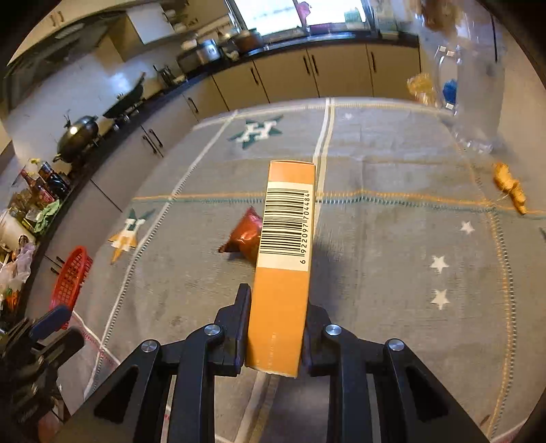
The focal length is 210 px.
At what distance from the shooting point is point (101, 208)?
2.340ft

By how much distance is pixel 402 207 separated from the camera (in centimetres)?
16.6

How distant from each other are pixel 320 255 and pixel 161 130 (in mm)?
1181

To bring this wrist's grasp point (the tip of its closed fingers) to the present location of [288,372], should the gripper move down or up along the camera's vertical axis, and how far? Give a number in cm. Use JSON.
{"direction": "down", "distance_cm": 2.2}

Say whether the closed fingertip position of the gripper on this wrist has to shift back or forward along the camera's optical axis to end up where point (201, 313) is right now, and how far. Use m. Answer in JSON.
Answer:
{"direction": "forward", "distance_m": 0.039}

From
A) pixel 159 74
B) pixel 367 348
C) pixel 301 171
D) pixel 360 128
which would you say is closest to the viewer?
pixel 367 348

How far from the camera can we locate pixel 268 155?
0.890ft

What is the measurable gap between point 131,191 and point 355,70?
143.0 centimetres

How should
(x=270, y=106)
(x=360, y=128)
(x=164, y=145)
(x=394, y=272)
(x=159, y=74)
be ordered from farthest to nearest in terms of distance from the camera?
(x=159, y=74), (x=164, y=145), (x=270, y=106), (x=360, y=128), (x=394, y=272)

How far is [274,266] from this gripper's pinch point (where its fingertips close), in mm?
47

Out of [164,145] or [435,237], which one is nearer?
[435,237]

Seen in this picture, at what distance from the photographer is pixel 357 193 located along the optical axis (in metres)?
0.191

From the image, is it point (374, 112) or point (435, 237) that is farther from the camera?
point (374, 112)

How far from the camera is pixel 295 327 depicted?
0.080m

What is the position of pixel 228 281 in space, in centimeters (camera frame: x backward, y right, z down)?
(-17.9, -3.5, 4.1)

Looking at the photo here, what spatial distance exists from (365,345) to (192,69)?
5.853 feet

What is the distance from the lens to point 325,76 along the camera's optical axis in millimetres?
994

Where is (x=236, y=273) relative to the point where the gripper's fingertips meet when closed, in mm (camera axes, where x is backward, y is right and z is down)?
(-53, -30, -3)

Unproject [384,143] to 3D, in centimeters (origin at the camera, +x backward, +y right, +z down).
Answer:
(-22.2, 14.9, -11.9)

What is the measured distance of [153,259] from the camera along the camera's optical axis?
226 mm

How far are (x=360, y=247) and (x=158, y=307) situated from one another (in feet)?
0.661

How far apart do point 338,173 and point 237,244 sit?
0.135 metres

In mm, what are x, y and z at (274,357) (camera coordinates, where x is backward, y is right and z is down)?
(-78, 2, 52)

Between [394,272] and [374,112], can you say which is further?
[374,112]

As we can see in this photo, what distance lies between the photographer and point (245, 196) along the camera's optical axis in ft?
0.774

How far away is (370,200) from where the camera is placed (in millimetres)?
181

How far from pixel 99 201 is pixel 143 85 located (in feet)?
3.974
